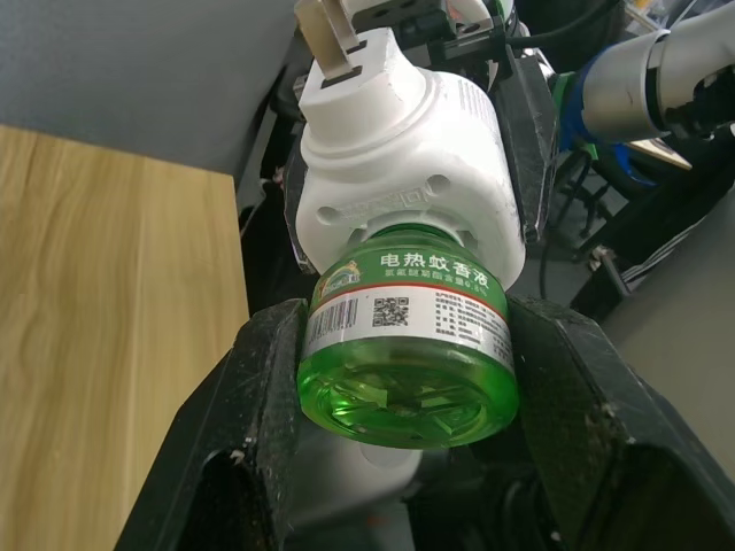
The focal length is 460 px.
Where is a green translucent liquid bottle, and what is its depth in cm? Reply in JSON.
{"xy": [407, 366], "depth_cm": 7.4}
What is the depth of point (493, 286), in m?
0.09
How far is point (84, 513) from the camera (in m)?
0.28
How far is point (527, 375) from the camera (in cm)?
8.0
